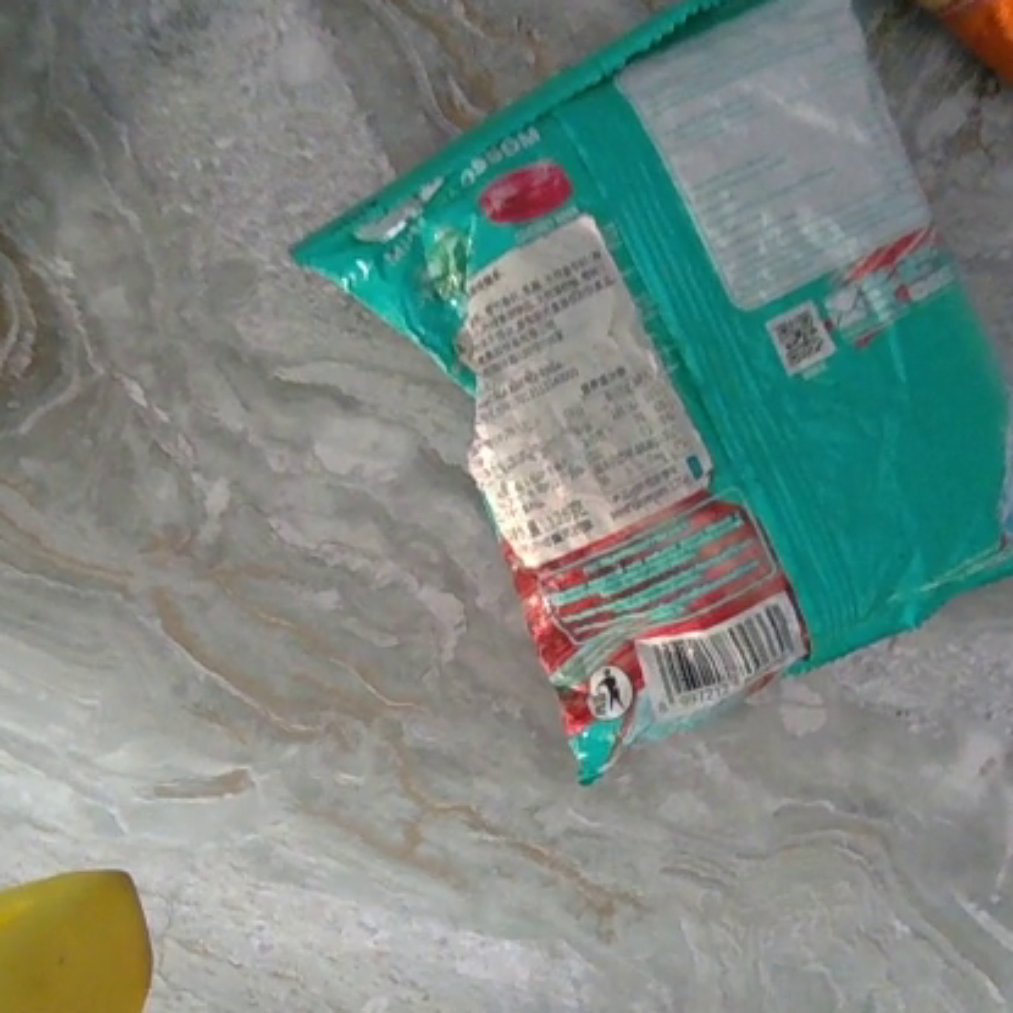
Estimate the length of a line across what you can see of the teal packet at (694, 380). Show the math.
Actual size ≈ 13.5 cm
Opposite edges: (552, 79), (826, 659)
Size in pixels = √((826 − 552)² + (659 − 79)²) = 641 px
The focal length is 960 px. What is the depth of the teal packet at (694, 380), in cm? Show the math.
Depth = focal length × actual size ÷ size in pixels = 960 × 13.5 ÷ 641 = 20.2 cm
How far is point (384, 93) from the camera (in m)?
0.225
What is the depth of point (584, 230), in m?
0.186
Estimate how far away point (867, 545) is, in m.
0.203
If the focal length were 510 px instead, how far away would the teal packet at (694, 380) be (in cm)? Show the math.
Depth = focal length × actual size ÷ size in pixels = 510 × 13.5 ÷ 641 = 10.7 cm
